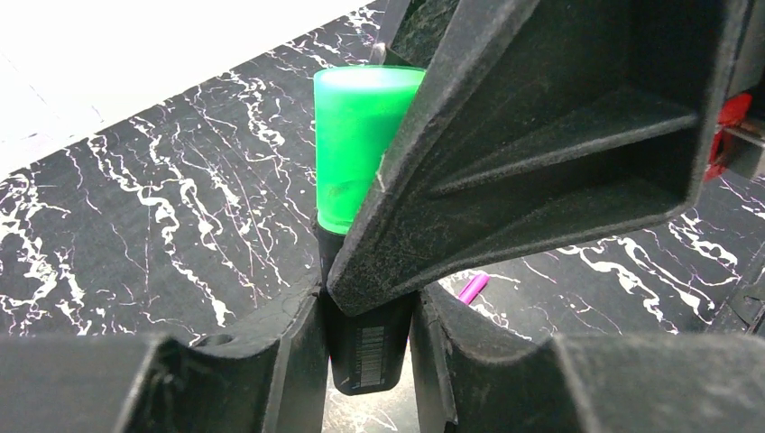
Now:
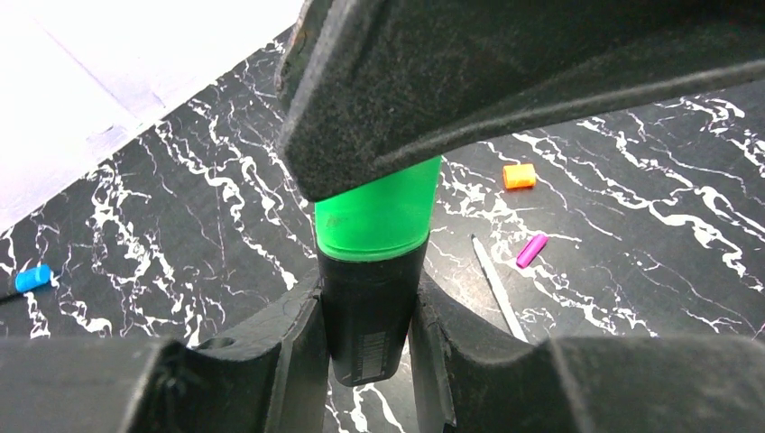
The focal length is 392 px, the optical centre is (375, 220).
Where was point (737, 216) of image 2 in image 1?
[653, 265]
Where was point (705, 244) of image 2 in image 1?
[629, 290]
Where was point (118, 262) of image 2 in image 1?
[15, 281]
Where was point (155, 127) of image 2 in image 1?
[88, 140]
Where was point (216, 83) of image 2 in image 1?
[163, 103]
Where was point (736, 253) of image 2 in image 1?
[654, 299]
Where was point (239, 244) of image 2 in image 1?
[167, 267]
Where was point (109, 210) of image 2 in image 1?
[15, 223]
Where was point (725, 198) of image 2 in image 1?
[643, 249]
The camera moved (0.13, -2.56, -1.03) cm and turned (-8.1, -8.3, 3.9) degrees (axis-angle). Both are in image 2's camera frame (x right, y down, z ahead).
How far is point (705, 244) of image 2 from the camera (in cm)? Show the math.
Same point in image 1: (629, 290)
Lens distortion: small
Without the rotation = (629, 290) rotated by (8.1, 8.3, -3.9) degrees = (717, 217)
Parallax in y = 217 - 244 = -27 px
Pixels from centre = 217 - 220 = -3 px
Depth = (focal length * move down - pixels from centre * move ahead) / parallax = (392 * (-2.56) - (-3) * (-1.03)) / (-27) = (-1003.52 - 3.09) / (-27) = -1006.61 / (-27) = 37.3 cm
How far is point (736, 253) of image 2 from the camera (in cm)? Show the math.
Same point in image 1: (654, 299)
Lens distortion: small
Without the rotation = (654, 299) rotated by (8.1, 8.3, -3.9) degrees = (748, 226)
Parallax in y = 226 - 253 = -27 px
Pixels from centre = 226 - 220 = 6 px
Depth = (focal length * move down - pixels from centre * move ahead) / parallax = (392 * (-2.56) - 6 * (-1.03)) / (-27) = (-1003.52 - (-6.18)) / (-27) = -997.34 / (-27) = 36.9 cm
